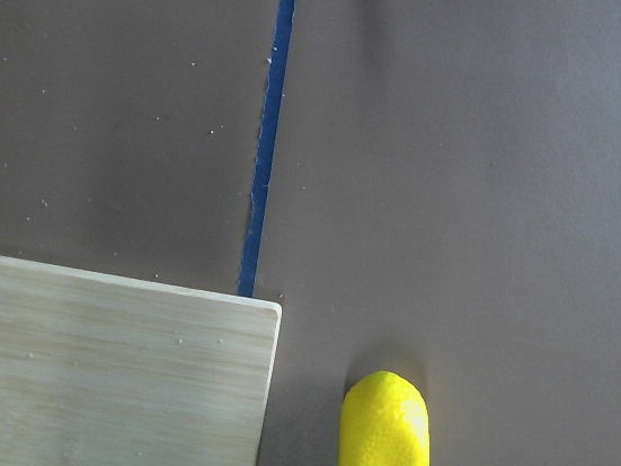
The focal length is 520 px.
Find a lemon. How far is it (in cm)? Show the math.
Location: (384, 415)
Edges: (342, 418), (427, 418)
Size in the image = 427 - 342 = 85 px
Real size ~ 4.9 cm
Depth = focal length * real size / size in the image = 520 * 4.9 / 85 = 30.0 cm
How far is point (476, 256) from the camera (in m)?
0.331
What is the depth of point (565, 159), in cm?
33.0
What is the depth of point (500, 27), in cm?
32.7
